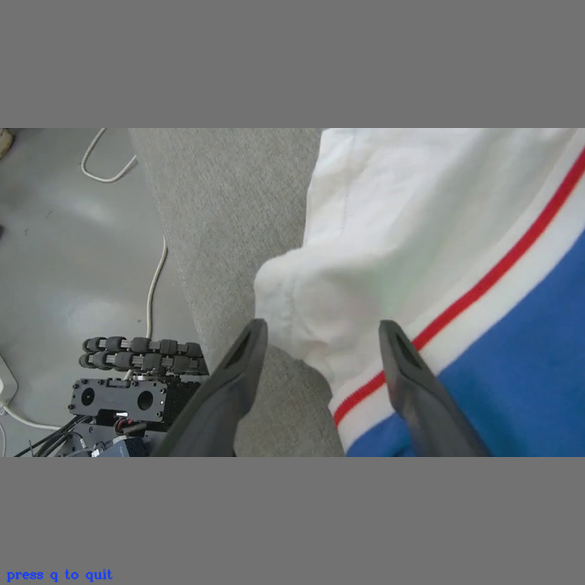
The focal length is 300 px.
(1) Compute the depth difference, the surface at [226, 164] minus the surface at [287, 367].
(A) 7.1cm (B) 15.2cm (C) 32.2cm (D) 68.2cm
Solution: A
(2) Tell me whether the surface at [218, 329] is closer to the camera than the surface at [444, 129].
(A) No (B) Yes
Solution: A
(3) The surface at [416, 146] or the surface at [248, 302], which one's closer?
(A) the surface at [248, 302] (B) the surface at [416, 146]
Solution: B
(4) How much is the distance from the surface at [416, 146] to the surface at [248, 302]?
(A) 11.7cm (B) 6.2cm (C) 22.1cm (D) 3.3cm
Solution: A
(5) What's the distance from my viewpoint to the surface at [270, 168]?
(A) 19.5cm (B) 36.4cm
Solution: A
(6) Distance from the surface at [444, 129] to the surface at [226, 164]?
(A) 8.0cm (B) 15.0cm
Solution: B
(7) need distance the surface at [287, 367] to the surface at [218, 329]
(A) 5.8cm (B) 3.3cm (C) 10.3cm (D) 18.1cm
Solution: A
